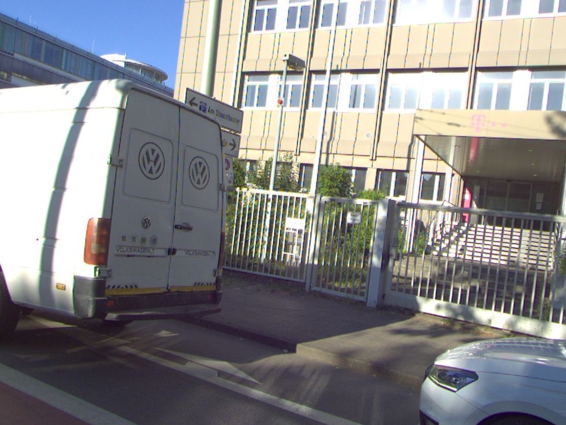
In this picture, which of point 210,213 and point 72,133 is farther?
point 210,213

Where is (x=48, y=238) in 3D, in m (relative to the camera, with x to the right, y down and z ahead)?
(-2.14, 0.23, 4.72)

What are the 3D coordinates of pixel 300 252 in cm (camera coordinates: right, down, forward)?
(37, 84, 1096)

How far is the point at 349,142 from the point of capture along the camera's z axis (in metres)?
28.5

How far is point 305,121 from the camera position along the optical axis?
30.1 metres

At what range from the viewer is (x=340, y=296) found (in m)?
10.0

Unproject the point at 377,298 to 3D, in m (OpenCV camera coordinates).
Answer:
(1.79, 1.55, 9.46)

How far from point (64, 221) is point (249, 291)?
18.6ft

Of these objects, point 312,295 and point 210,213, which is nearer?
point 210,213

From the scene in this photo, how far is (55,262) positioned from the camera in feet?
15.1

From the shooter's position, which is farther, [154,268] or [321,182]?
[321,182]

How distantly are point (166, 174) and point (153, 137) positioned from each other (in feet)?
1.22

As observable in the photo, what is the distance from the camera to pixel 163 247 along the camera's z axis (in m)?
5.12

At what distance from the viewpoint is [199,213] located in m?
5.59

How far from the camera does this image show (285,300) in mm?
9573

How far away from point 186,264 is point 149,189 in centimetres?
92

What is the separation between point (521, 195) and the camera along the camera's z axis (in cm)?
2468

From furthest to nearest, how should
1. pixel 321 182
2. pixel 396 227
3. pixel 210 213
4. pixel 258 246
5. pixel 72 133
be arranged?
pixel 321 182 > pixel 258 246 > pixel 396 227 > pixel 210 213 > pixel 72 133

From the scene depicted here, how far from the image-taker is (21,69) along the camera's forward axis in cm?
6669

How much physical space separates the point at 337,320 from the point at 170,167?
4163mm

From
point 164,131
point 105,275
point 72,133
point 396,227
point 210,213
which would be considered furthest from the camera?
point 396,227

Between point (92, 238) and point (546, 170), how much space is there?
2438 cm

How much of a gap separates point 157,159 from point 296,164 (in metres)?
25.1
